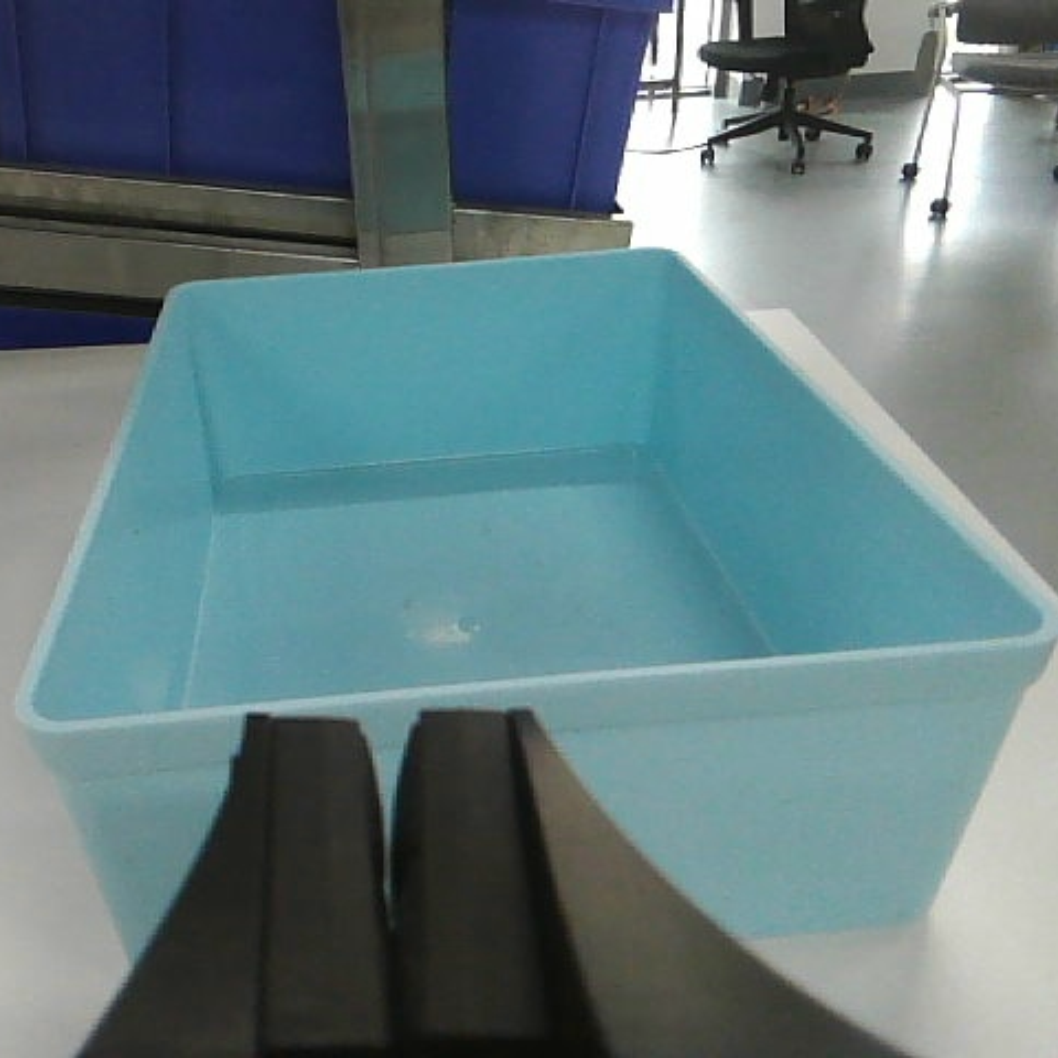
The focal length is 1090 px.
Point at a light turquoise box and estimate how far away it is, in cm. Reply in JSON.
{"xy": [536, 554], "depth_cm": 47.8}
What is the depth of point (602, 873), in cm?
8.2
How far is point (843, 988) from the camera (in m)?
0.290
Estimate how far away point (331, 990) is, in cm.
7.3
